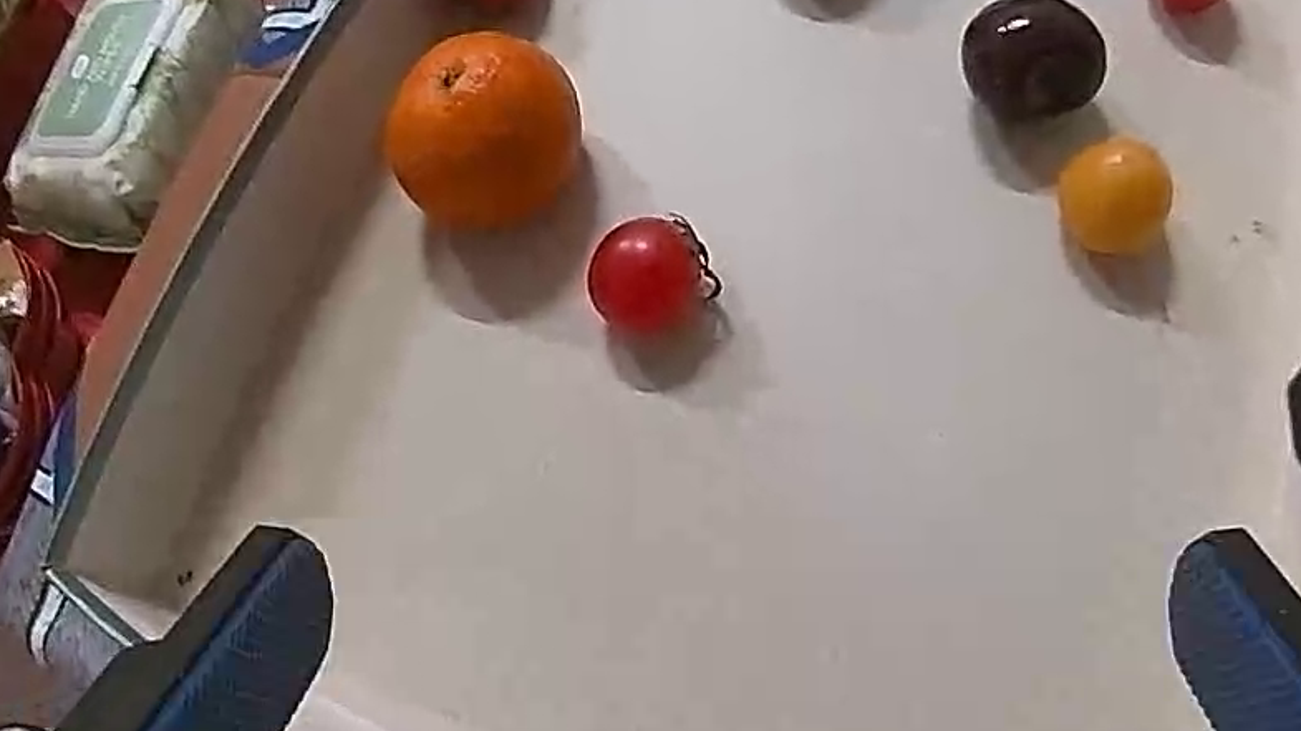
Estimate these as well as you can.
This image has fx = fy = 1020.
Query: If fog creeps into the image from the top edge, which of the dark plum or the red cherry tomato at (640, 272) is swallowed first?
Result: the dark plum
Query: A horizontal scan of the image sees the dark plum before the orange at (481, 125). At which edge, left or right, does the scan finish?
Result: left
Query: False or true: from the camera, it is false that the yellow tomato at (1117, 196) is left of the red cherry tomato at (640, 272)?
Result: true
Query: Would the dark plum be right of centre in a horizontally flipped copy of this image?
Result: no
Query: Would shifting the yellow tomato at (1117, 196) to the left, in the camera's view, reduce its clearance from the orange at (481, 125)?
Result: yes
